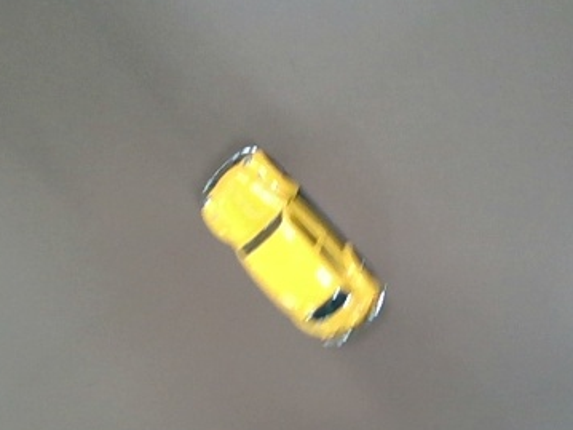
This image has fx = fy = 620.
How wide is the car where the fingers would close on it? Give it in cm.
=> Just about 4.9 centimeters.
In this picture, how far from the camera is the car? Give it in cm.
=> About 30.1 centimeters.
Tell me how long the car is, end to end. Give it in cm.
=> It measures roughly 10.7 centimeters.
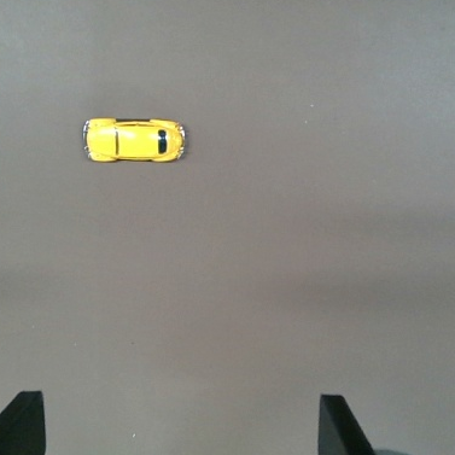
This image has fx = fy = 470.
In this picture, how far from the camera is the car at pixel (112, 139)? Give it in cm.
=> About 50.5 centimeters.
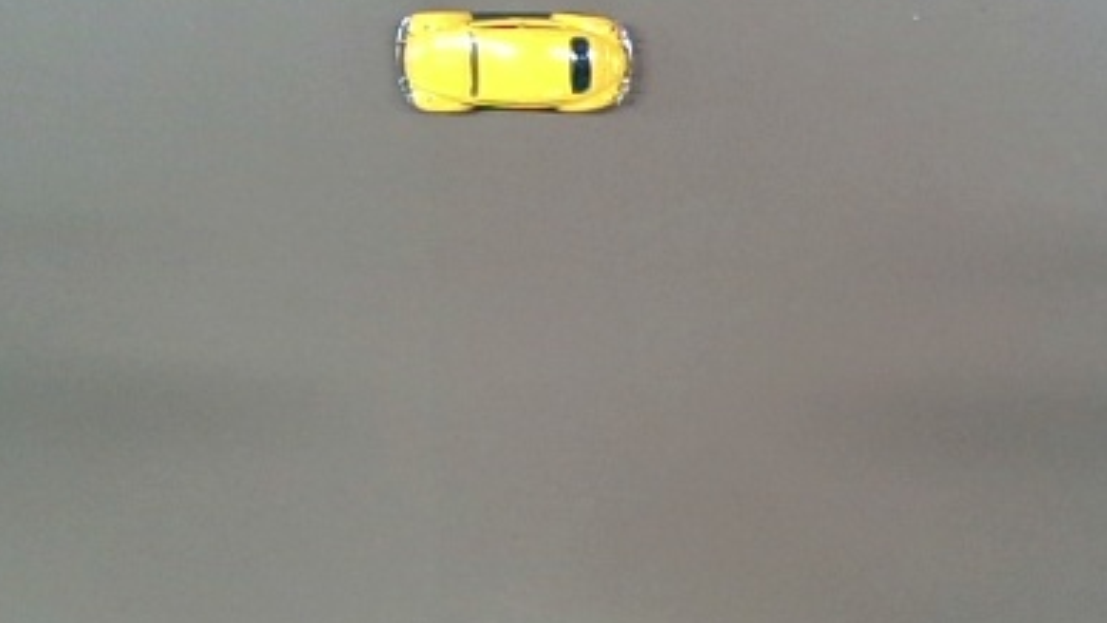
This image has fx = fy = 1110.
In this picture, how far from the camera is the car at pixel (465, 61)? Give it in cm.
=> About 51.0 centimeters.
